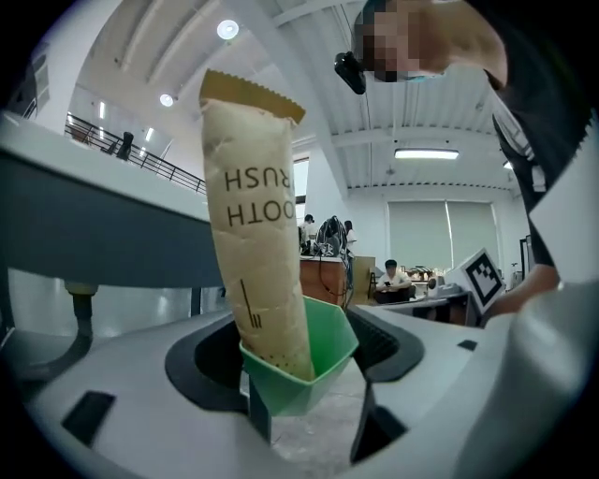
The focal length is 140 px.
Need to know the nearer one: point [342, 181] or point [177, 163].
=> point [342, 181]
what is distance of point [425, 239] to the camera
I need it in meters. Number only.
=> 2.96
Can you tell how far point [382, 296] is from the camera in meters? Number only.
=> 2.19
